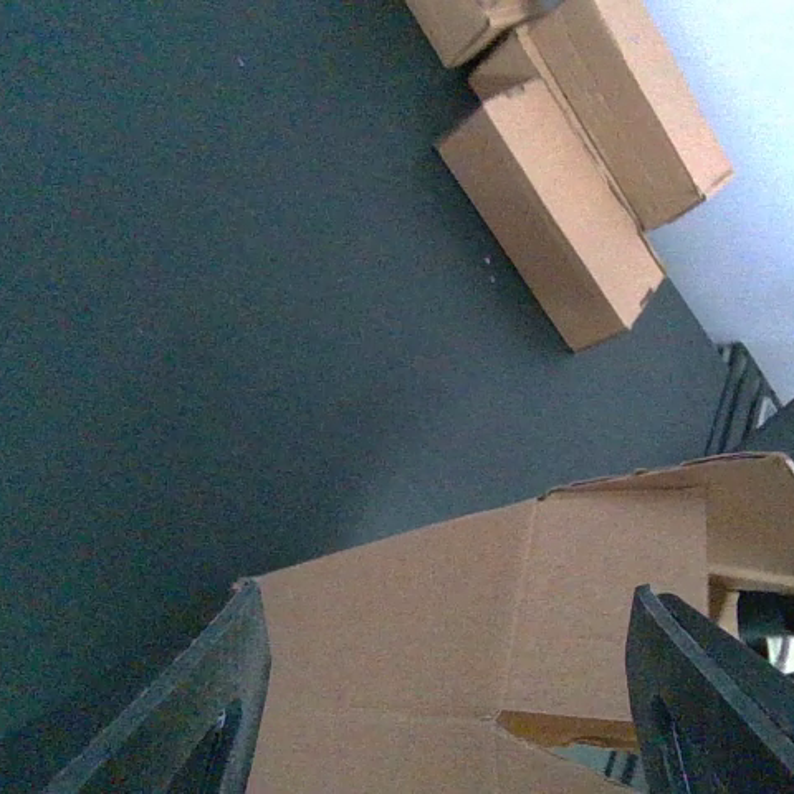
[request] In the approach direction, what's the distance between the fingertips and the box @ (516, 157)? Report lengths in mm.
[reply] 391 millimetres
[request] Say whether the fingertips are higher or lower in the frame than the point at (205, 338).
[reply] lower
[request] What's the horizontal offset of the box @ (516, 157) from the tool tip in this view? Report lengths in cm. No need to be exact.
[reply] 4 centimetres to the right
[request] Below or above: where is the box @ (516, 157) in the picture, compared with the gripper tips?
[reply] above
